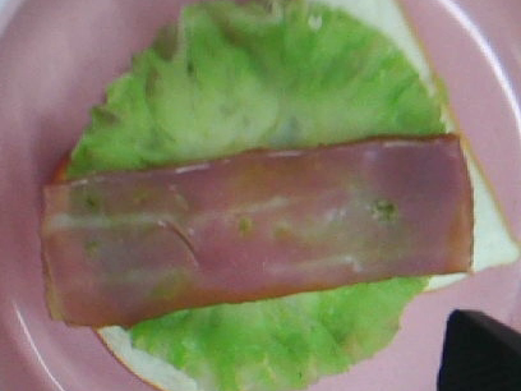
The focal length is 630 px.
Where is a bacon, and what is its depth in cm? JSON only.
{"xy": [254, 224], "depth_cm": 18.1}
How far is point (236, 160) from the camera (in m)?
0.18
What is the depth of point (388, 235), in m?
0.18
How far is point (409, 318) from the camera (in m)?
0.23
